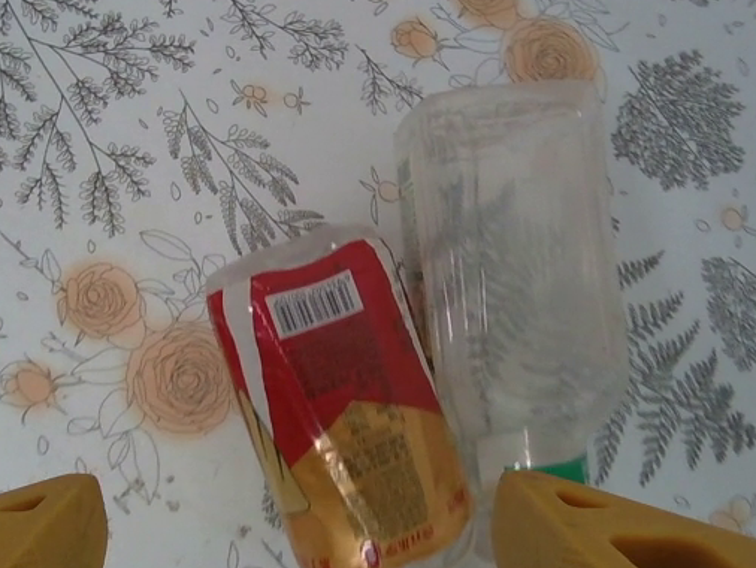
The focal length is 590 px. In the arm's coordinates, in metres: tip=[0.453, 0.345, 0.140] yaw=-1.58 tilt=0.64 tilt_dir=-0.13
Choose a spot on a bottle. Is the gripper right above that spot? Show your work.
Bottle: at (351, 441)
Where the gripper would land: (276, 457)
Offset right in the image ≈ 0.020 m
Offset up in the image ≈ 0.004 m
Image right, in the arm's axes = (cos(yaw), sin(yaw)) = (cos(-1.58), sin(-1.58)) = (-0.009, -1.000)
Image up, in the arm's axes = (-sin(yaw), cos(yaw)) = (1.000, -0.009)
Move = offset right × image right + offset up × image up = 0.020 × (-0.009, -1.000) + 0.004 × (1.000, -0.009) = (0.004, -0.020) m
Target = tip + move = (0.453, 0.345) + (0.004, -0.020) = (0.457, 0.325) m
Length of the move = √(0.004² + (-0.020)²) = 0.02040 m
Lined up (within 0.02 m)? 0.02040 ≥ 0.02, so no
